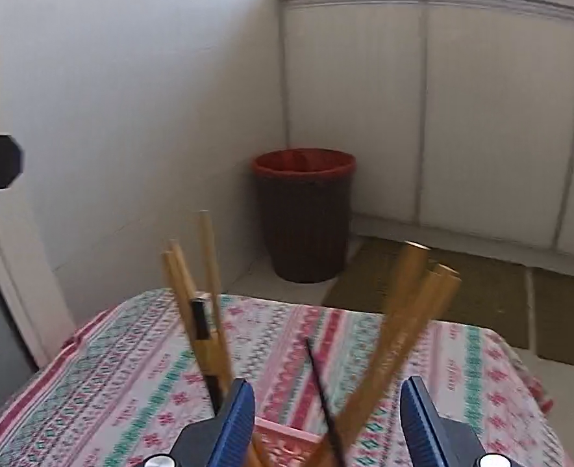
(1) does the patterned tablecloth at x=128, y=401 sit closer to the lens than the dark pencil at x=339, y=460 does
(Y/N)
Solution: N.
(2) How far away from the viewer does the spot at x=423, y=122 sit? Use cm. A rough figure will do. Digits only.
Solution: 98
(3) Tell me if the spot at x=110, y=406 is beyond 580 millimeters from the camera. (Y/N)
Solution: N.
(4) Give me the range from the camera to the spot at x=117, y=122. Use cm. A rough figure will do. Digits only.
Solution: 65
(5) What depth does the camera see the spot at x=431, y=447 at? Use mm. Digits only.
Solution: 77
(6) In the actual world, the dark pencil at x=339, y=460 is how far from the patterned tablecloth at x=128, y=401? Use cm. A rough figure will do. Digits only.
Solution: 28
